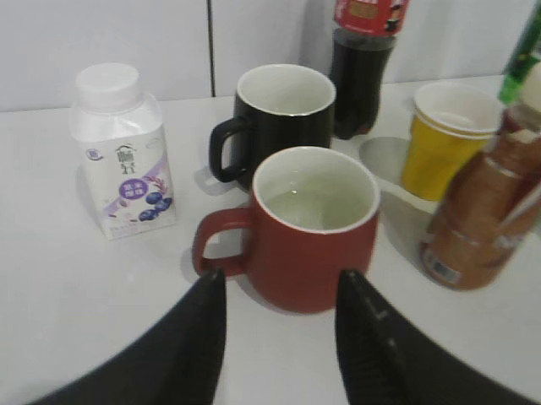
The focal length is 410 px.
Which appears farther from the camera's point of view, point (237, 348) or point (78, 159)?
point (78, 159)

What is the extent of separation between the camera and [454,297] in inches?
11.61

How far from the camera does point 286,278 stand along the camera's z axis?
0.815ft

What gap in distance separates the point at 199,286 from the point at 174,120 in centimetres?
35.8

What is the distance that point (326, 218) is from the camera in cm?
28.7

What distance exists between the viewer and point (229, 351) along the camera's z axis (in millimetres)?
257

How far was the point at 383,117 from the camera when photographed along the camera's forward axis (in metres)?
0.462

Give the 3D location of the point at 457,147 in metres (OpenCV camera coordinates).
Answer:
(0.142, -0.031, 0.318)

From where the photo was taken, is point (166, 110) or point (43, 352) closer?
point (43, 352)

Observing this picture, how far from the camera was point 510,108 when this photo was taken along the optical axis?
0.230 meters

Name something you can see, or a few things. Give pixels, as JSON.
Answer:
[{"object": "red cup", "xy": [315, 229]}]

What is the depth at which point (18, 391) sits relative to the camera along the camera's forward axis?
0.765 feet

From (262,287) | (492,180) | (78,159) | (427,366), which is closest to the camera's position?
(427,366)

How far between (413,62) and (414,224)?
255mm

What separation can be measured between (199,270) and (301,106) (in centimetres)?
17.4

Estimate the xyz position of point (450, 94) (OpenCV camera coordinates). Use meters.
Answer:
(0.151, -0.079, 0.353)

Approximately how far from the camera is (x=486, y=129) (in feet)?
1.016
